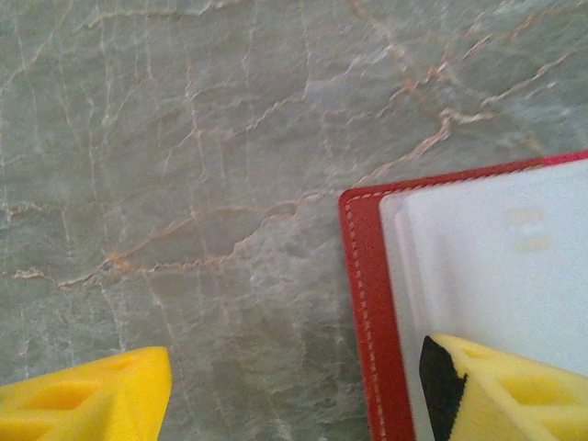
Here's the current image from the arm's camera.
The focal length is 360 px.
(1) The surface at column 231, row 183 nearer to the lens than the surface at column 442, row 296? Write 1 for yes and 0 for no.
Solution: 0
(2) Distance of the surface at column 104, row 204 from the lens?
Solution: About 0.137 meters.
(3) What's farther from the viewpoint: the surface at column 540, row 150 or the surface at column 68, row 28?
Solution: Probably the surface at column 68, row 28.
(4) Range to the surface at column 34, row 61?
Solution: The depth is 0.153 meters.
(5) How far does the camera sit from the surface at column 98, row 169?
Solution: Looks like 0.140 meters.
